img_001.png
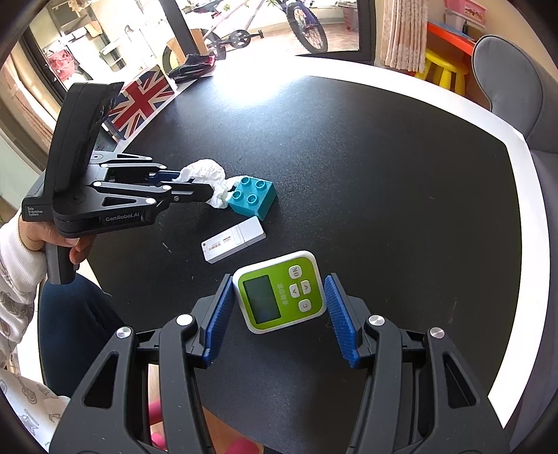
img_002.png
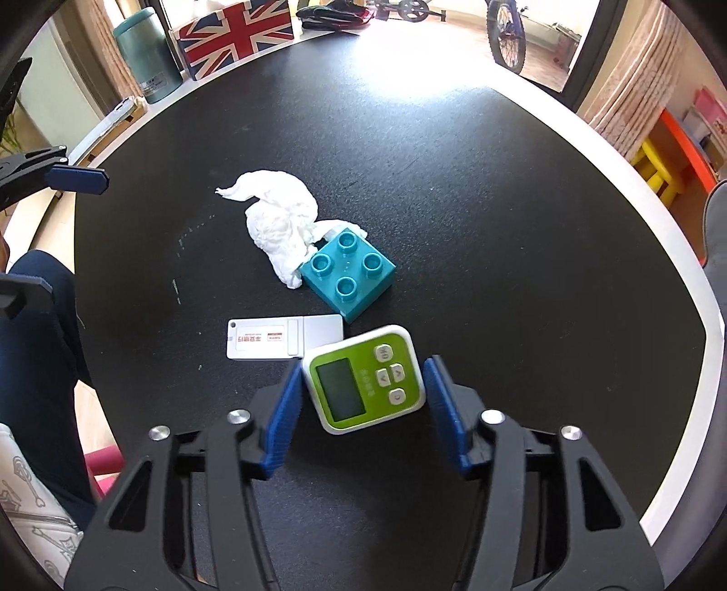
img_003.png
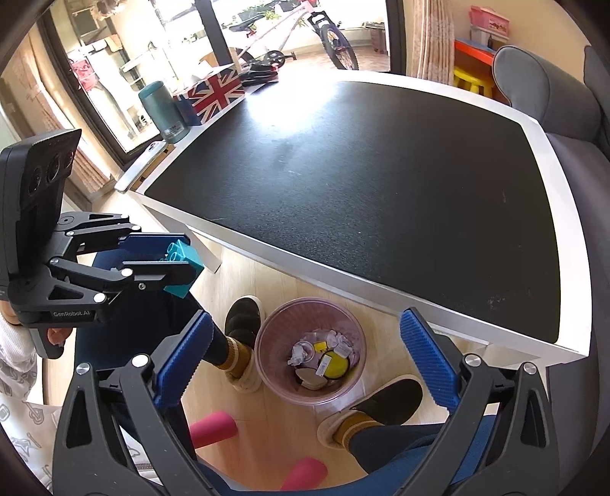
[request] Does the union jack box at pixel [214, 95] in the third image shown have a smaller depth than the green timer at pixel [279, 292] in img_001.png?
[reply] no
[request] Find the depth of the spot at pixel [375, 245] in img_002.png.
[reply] ~0.148 m
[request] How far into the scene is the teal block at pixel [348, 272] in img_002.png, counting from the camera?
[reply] ~0.122 m
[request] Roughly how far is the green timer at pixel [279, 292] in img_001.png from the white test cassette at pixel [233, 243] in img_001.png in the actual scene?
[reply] ~0.079 m
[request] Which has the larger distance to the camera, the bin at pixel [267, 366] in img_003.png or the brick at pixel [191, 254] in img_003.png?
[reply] the bin
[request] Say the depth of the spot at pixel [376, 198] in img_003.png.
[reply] ~0.243 m
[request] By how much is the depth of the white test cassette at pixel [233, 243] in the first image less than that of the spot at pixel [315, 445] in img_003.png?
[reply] 0.268 m
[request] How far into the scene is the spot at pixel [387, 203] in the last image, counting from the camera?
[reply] ~0.236 m
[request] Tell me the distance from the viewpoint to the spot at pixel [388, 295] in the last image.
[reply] ~0.198 m
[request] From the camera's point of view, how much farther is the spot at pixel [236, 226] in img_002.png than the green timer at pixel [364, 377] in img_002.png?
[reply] ~0.043 m
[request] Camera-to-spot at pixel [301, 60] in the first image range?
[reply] ~0.337 m
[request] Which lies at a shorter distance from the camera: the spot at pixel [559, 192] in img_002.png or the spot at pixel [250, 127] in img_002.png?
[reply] the spot at pixel [559, 192] in img_002.png
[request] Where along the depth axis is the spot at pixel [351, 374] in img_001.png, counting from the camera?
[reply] ~0.123 m
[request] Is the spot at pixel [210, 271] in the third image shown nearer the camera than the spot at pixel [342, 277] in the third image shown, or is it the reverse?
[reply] the spot at pixel [342, 277] in the third image shown
